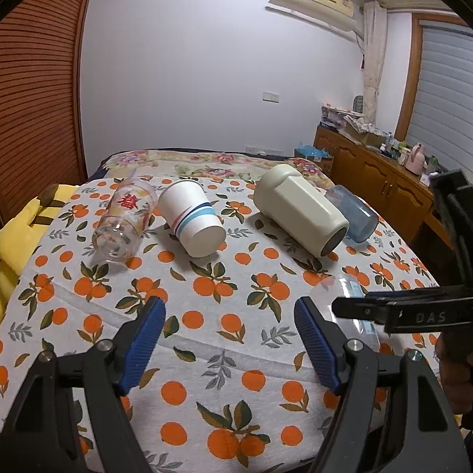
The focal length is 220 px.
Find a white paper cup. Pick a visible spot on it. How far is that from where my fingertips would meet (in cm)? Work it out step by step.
Where the fingertips would meet: at (230, 299), depth ~ 13.1 cm
White paper cup: at (185, 206), depth ~ 25.8 cm
Ahead = object depth - fingertip depth = 25.8 - 13.1 = 12.7 cm
Right of the fingertips ~ -5.4 cm
Down from the fingertips ~ -7.7 cm
Distance = sqrt(ahead**2 + right**2 + down**2) = sqrt(12.7**2 + (-5.4)**2 + (-7.7)**2) = 15.8 cm
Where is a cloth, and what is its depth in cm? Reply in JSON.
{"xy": [227, 350], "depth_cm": 18.5}
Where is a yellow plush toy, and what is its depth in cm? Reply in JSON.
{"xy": [42, 214], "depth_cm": 42.3}
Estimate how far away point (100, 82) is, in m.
1.407
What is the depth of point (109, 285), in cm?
21.8
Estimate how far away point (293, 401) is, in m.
0.151
